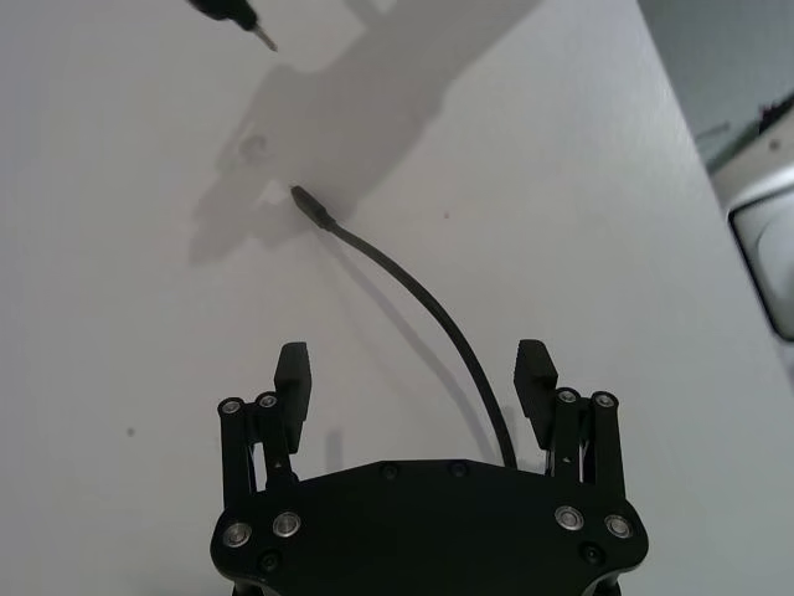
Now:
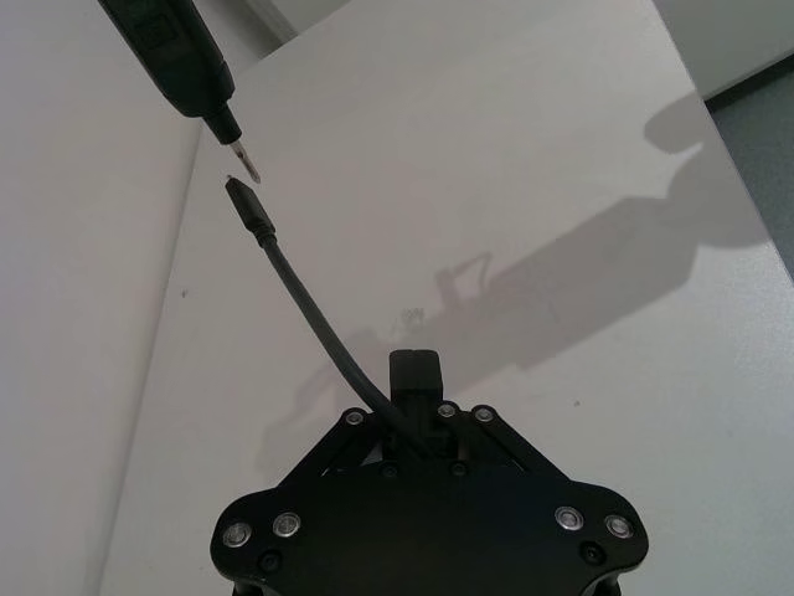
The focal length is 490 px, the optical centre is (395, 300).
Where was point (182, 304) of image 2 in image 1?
out of view
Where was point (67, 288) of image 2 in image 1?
out of view
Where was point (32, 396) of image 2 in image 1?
out of view
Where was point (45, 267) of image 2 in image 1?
out of view
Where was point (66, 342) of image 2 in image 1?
out of view
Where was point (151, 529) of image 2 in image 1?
out of view
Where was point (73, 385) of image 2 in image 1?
out of view
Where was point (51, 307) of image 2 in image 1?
out of view
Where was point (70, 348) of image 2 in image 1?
out of view
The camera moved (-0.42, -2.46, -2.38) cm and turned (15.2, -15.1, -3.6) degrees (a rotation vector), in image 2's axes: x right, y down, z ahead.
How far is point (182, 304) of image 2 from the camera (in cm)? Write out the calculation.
In image 1: out of view, so can't triangulate
Depth by eye ≈ 56.8 cm
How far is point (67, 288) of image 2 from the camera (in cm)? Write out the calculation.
In image 1: out of view, so can't triangulate
Depth by eye ≈ 53.0 cm
